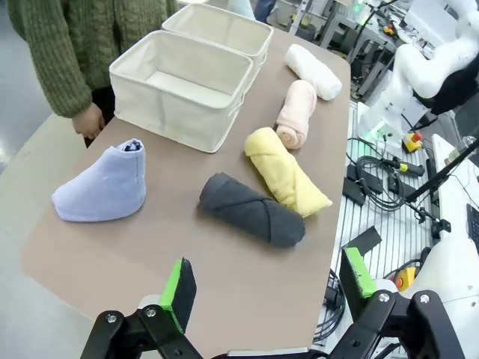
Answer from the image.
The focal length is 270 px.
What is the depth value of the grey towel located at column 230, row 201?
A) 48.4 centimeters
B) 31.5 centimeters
A) 48.4 centimeters
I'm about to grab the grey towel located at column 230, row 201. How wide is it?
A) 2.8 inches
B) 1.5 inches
A) 2.8 inches
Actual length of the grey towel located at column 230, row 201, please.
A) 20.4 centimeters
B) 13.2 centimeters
A) 20.4 centimeters
